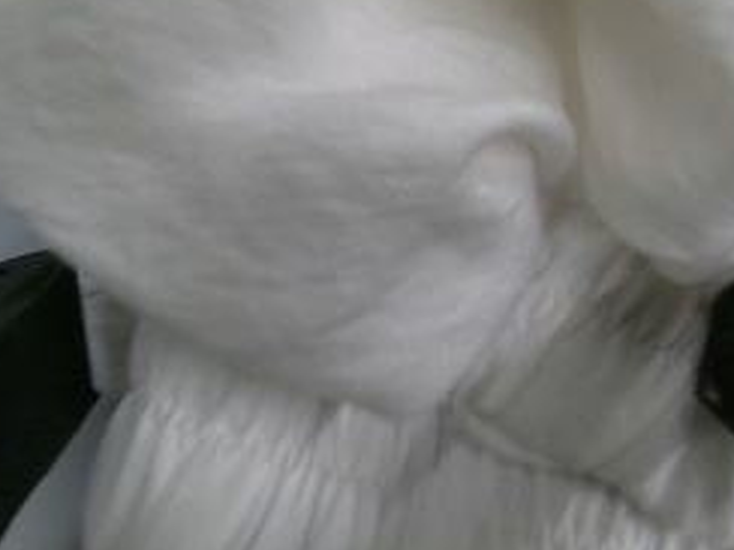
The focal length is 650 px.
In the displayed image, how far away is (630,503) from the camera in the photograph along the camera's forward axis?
98mm

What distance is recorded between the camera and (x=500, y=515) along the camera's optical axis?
0.099 metres

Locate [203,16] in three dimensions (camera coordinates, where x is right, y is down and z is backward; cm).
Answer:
(-2.1, -3.4, -8.4)

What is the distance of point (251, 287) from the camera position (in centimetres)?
8.7

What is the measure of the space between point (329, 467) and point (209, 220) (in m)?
0.041

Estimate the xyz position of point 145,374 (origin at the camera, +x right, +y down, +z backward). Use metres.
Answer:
(-0.032, 0.014, -0.093)

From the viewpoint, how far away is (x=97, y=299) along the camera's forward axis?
0.297 feet

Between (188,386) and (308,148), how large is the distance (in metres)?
0.039

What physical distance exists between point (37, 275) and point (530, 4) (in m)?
0.077

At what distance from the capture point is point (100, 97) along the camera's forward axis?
0.085 m

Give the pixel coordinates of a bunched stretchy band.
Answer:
(344, 497)

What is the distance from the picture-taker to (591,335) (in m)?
0.095

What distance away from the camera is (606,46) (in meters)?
0.089

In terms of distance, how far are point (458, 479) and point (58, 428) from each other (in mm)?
58

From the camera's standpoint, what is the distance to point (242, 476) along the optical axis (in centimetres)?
9.3
